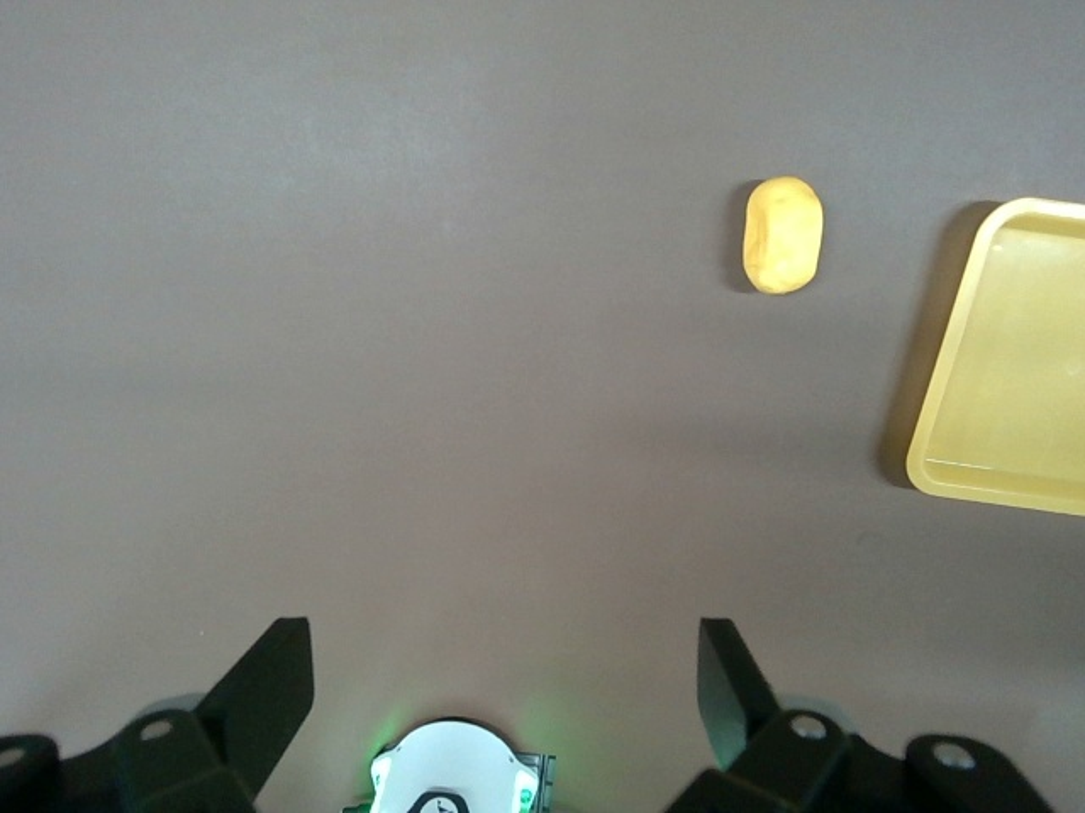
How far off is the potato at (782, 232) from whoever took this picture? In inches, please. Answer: 20.9 inches
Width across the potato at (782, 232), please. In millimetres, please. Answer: 63 millimetres
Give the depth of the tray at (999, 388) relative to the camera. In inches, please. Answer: 23.2 inches
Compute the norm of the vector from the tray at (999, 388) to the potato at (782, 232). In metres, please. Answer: 0.259 metres
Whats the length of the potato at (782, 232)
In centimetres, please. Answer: 9.4 centimetres
